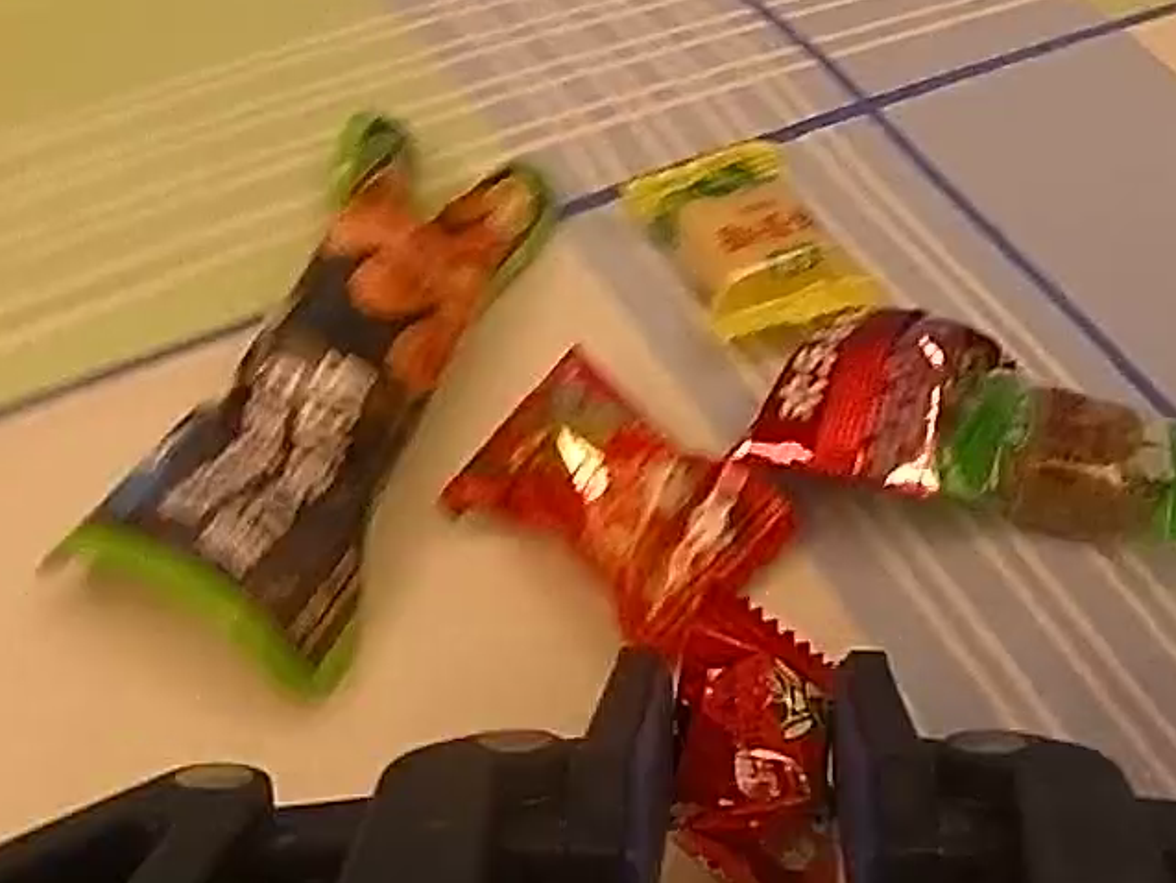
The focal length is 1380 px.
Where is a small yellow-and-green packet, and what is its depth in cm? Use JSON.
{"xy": [750, 248], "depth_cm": 24.1}
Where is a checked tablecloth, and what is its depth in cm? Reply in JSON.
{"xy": [95, 63], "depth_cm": 28.0}
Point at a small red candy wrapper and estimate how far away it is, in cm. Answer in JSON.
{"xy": [756, 774], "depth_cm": 13.6}
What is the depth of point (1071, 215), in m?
0.269
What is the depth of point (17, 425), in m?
0.209
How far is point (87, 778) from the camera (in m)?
0.168
